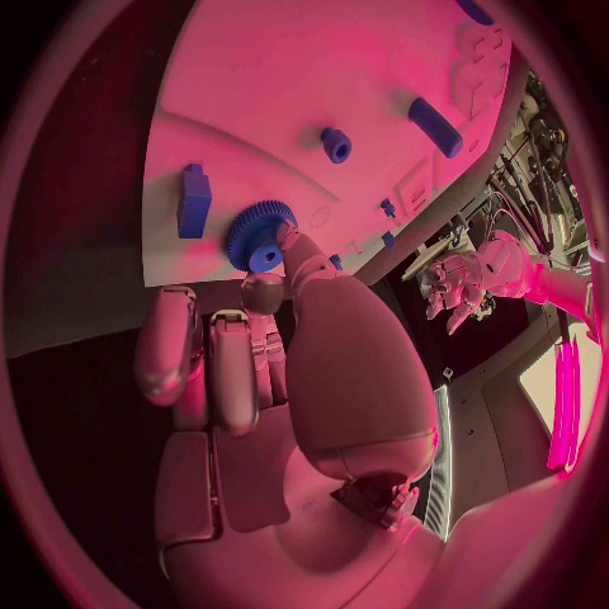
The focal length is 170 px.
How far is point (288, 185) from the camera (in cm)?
10.9
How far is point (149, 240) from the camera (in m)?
0.080
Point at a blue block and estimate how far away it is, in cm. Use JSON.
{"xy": [194, 199], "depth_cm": 5.7}
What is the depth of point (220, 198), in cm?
9.0
